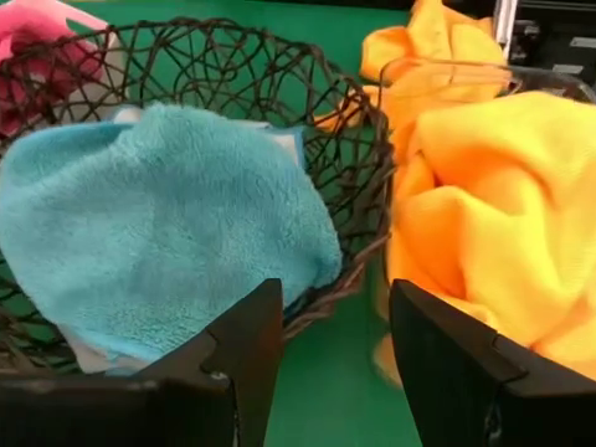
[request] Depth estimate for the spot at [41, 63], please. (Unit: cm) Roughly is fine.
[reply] 32 centimetres
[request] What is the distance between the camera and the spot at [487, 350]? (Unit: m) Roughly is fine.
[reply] 0.07 metres
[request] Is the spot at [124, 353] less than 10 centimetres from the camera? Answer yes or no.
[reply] No
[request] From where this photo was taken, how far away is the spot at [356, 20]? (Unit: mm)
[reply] 577 millimetres
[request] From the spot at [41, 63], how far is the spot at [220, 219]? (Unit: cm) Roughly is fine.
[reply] 24 centimetres
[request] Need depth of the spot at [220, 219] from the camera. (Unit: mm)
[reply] 207 millimetres
